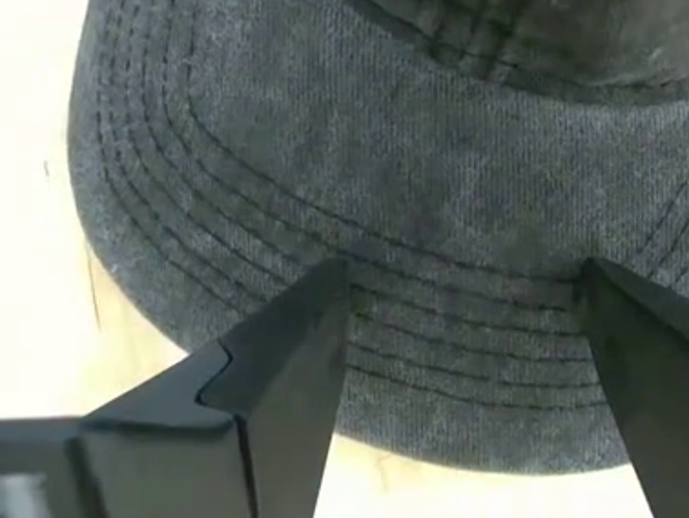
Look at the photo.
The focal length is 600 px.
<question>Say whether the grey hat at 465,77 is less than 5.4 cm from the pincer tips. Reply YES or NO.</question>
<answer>YES</answer>
